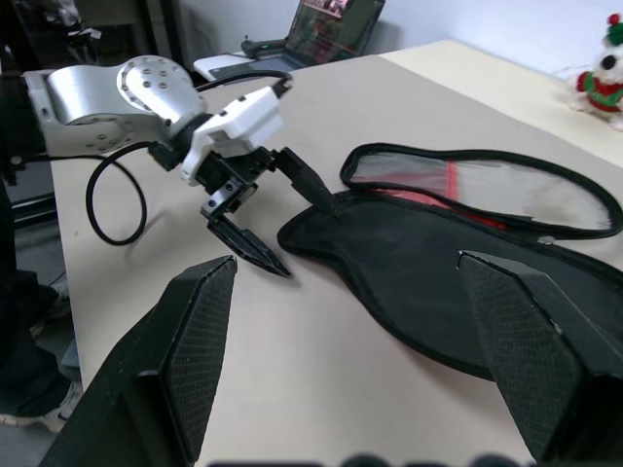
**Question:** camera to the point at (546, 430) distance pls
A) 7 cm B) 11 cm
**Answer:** A

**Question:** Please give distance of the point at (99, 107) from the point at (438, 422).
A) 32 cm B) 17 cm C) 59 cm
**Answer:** A

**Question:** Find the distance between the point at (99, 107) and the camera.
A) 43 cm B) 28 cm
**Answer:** B

